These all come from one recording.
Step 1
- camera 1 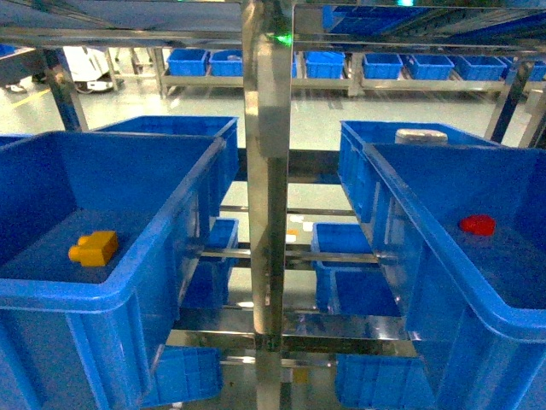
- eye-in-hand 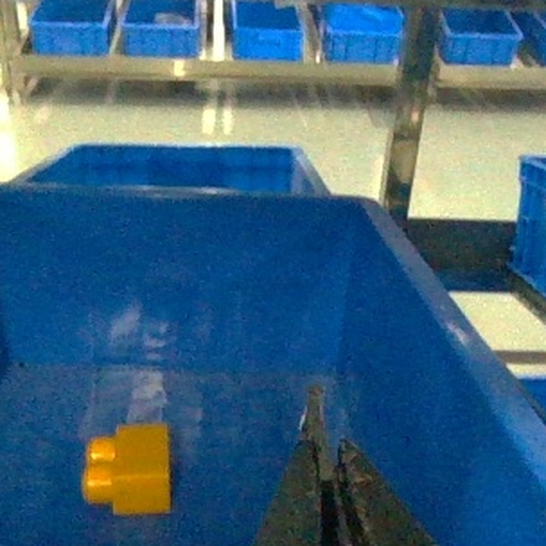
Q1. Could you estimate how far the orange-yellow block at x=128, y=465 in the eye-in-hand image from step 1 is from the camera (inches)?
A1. 19.1 inches

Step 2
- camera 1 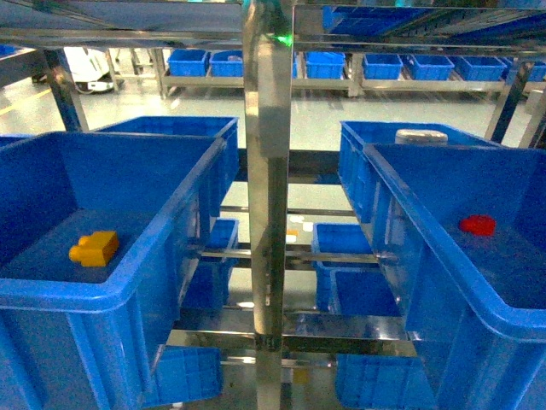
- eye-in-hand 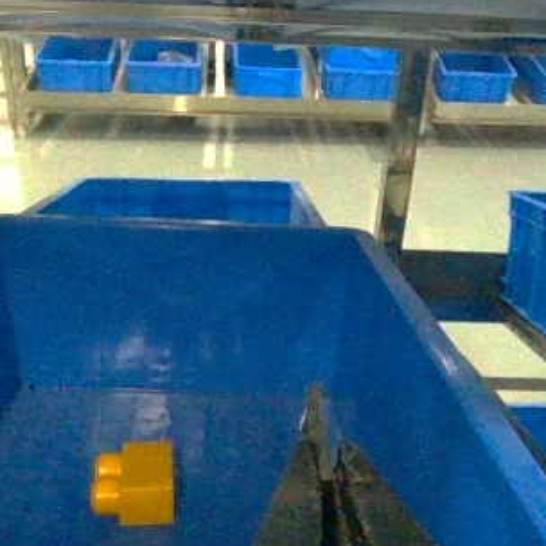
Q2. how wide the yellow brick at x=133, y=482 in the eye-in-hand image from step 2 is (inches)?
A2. 2.4 inches

